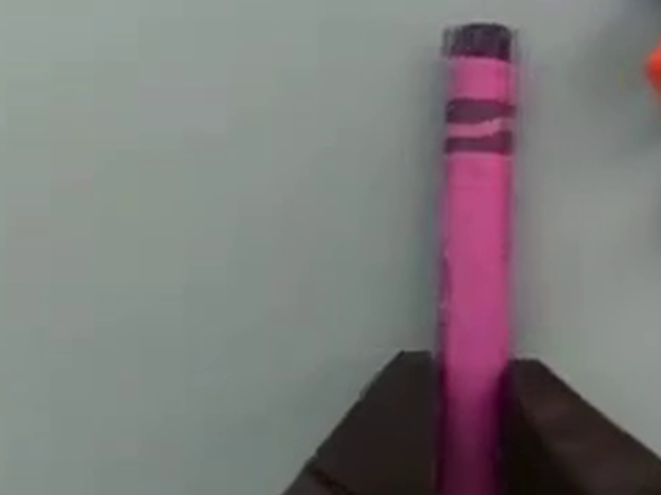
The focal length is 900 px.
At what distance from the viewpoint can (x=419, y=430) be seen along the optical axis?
0.084 meters

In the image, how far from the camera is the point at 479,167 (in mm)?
93

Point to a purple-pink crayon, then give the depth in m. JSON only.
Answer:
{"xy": [474, 194], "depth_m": 0.093}

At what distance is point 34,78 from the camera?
96 millimetres

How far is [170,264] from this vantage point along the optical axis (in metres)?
0.095

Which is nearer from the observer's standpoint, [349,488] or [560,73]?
[349,488]

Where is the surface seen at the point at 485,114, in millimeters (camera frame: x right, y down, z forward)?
(16, -14, 93)

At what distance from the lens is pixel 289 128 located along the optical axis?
94 mm

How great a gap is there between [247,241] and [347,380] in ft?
0.059

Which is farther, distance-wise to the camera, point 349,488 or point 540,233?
point 540,233

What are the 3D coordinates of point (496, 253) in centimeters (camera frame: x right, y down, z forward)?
(1.7, 0.1, 9.3)

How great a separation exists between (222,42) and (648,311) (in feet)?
0.173

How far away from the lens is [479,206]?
0.093m

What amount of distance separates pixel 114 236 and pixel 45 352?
0.047ft

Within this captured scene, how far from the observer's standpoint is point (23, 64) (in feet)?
0.314

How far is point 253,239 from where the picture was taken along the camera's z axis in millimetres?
94

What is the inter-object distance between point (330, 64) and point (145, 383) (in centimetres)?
3.9
